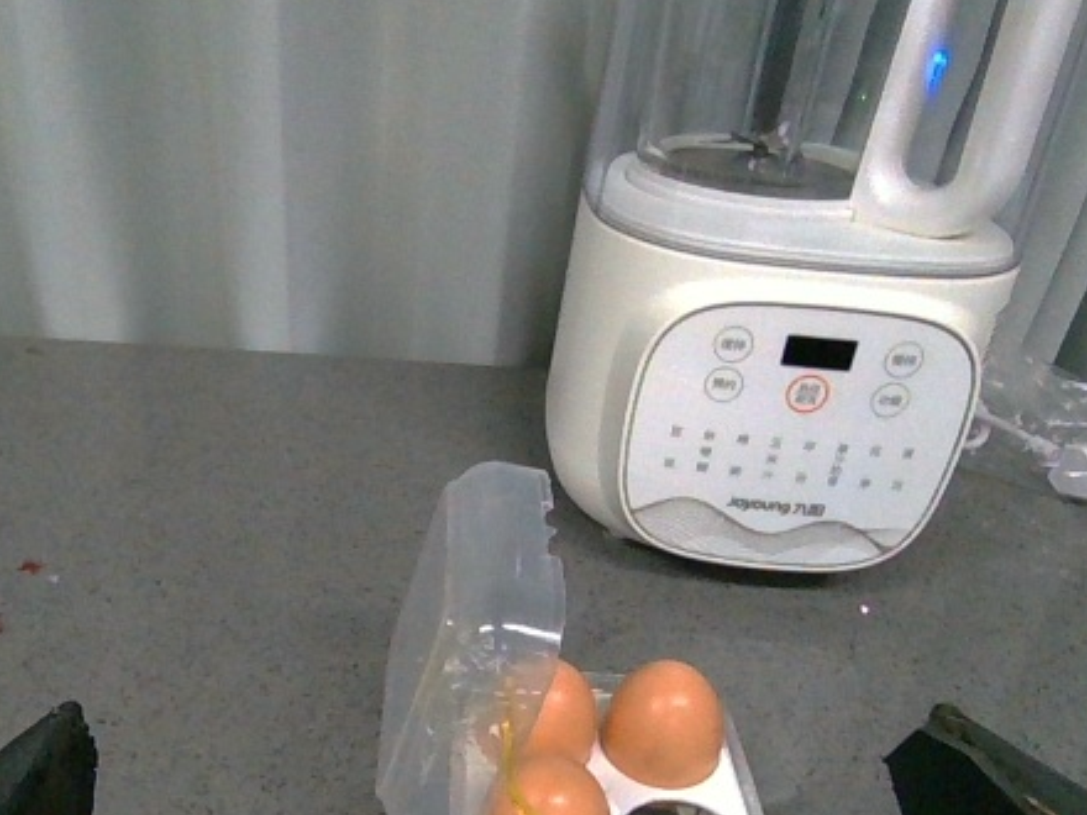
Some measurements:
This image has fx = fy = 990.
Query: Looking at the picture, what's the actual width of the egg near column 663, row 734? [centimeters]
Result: The egg near column 663, row 734 has a width of 4.0 centimeters.
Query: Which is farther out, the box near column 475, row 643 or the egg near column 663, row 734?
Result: Between the box near column 475, row 643 and the egg near column 663, row 734, the object deeper in the scene is the egg.
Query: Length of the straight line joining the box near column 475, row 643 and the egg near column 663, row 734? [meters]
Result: Between the box near column 475, row 643 and the egg near column 663, row 734, the distance is 0.129 meters.
